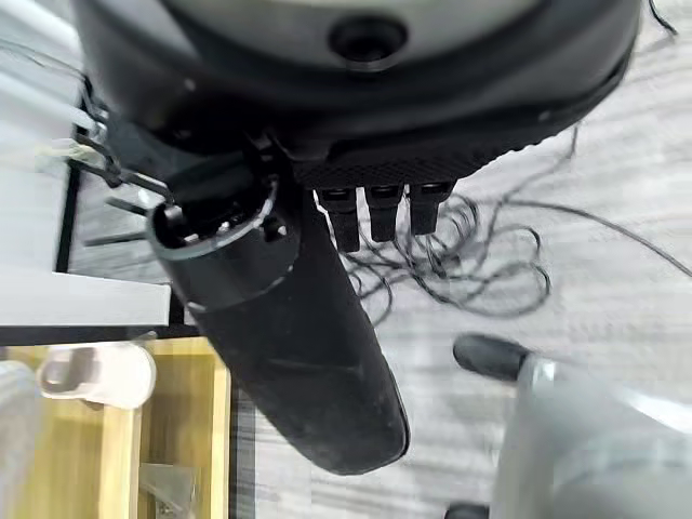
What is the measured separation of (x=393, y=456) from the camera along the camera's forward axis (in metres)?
0.12

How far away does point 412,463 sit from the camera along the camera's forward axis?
62.8cm

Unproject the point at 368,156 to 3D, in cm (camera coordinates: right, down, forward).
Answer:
(0.5, -2.2, 6.3)

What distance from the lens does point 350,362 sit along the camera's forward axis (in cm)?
9.4

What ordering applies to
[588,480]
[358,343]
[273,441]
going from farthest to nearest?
[273,441], [588,480], [358,343]

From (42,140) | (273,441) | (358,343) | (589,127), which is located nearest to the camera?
(358,343)

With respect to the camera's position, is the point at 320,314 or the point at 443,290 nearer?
the point at 320,314

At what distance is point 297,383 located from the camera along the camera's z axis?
0.09 metres

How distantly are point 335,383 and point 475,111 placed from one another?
0.07 m

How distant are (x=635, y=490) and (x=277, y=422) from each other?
0.23 metres

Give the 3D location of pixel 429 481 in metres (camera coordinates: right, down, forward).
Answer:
(0.157, 0.392, 0.608)

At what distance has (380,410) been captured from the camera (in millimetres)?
109

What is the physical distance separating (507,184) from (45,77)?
1.60 m

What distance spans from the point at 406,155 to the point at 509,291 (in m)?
0.59

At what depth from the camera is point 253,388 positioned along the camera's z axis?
0.09m

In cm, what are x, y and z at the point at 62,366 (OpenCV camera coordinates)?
(-49.2, 16.7, 57.2)

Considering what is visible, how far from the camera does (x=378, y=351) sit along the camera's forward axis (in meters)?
0.11

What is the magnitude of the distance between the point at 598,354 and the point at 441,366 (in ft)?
0.80

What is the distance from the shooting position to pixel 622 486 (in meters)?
0.20

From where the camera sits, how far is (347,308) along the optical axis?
94 millimetres

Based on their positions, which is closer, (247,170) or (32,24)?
(247,170)

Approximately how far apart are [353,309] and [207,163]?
0.182ft
